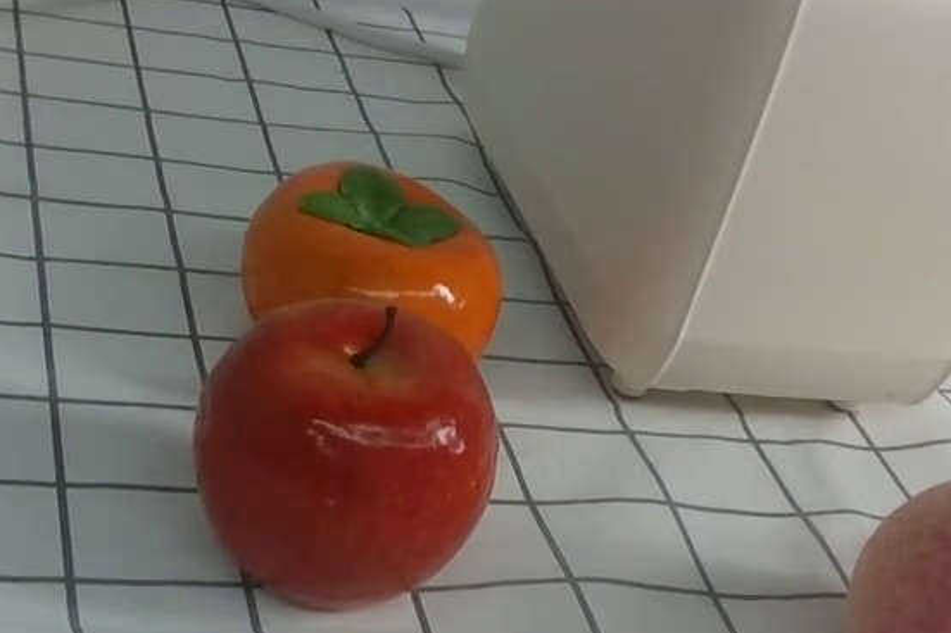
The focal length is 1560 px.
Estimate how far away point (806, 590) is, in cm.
47.4
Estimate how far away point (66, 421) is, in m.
0.446
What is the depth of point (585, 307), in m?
0.529
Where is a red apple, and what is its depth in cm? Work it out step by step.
Position in the image: (349, 421)
Edges: (345, 300), (345, 607)
Apparent span = 607 - 300 = 307 px
True span ≈ 7.7 cm
Depth = focal length × true span / apparent span = 1560 × 7.7 / 307 = 39.1 cm
